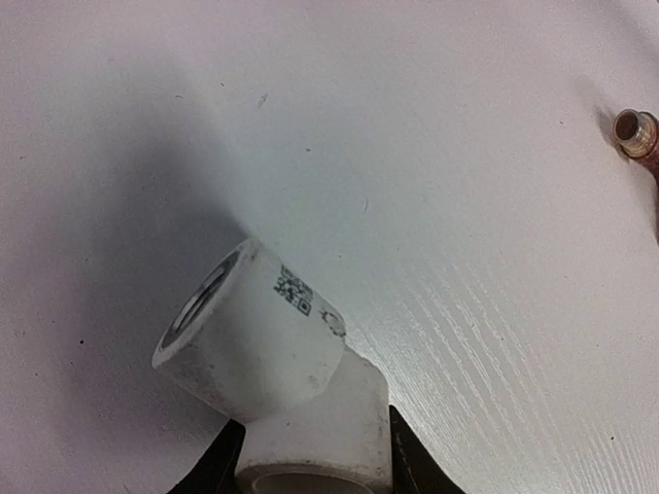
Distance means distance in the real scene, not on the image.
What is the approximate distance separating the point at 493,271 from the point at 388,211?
0.146 feet

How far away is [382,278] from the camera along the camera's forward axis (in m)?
0.108

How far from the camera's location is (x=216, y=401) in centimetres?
6.5

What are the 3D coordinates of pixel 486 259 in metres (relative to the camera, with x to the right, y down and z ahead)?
(0.058, 0.007, 0.114)

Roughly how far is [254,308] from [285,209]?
0.048m

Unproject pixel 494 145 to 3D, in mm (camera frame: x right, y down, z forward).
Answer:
(68, -37, 122)

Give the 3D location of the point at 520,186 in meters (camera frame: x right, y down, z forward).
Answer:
(0.078, -0.021, 0.121)

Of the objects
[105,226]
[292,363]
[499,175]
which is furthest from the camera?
[499,175]

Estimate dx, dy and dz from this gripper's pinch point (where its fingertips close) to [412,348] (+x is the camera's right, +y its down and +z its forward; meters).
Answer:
(0.029, -0.018, 0.012)

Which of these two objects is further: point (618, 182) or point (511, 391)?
point (618, 182)

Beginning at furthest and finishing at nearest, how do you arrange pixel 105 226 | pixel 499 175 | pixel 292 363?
1. pixel 499 175
2. pixel 105 226
3. pixel 292 363

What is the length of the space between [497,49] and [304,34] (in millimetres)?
90

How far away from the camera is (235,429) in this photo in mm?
72

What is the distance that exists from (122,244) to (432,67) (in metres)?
0.131

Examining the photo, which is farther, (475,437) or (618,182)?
(618,182)

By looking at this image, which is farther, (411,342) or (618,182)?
(618,182)

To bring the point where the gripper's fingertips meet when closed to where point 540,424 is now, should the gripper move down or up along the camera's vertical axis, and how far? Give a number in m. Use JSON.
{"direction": "down", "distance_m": 0.022}

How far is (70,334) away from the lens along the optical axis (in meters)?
0.091

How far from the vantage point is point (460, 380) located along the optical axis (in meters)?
0.106

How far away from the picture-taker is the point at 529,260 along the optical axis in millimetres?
117

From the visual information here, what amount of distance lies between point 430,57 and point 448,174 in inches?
2.05

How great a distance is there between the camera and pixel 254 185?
0.107 meters

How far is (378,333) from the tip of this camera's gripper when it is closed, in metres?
0.031

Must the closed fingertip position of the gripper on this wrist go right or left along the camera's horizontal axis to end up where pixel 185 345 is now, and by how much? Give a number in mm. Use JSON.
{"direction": "left", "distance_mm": 26}

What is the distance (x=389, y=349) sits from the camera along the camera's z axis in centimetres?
10.5

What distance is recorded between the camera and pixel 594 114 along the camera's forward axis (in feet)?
0.452

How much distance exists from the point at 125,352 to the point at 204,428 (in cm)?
3.4
